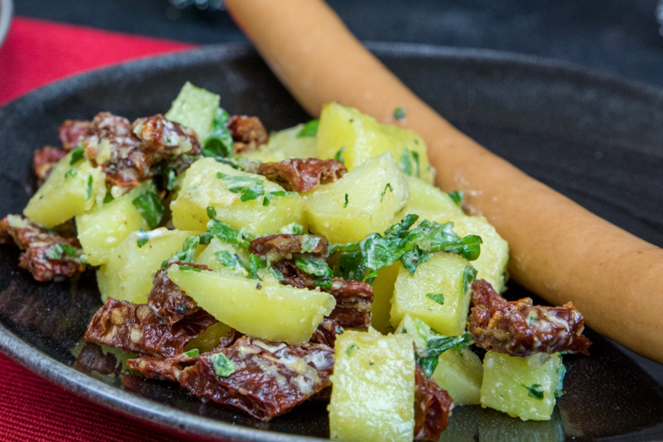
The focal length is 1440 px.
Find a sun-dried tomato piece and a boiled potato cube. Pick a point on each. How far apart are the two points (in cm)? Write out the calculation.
Sun-dried tomato piece: at (249, 374), depth ≈ 28.5 cm
Boiled potato cube: at (255, 304), depth ≈ 29.3 cm
Gap across the image ≈ 1.3 cm
Depth gap = 29.3 − 28.5 = 0.8 cm
Total distance = √(gap across the image² + depth gap²) = √(1.3² + 0.8²) = 1.5 cm
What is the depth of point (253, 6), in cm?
41.7
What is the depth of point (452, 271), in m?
0.307
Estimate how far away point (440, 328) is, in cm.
30.1
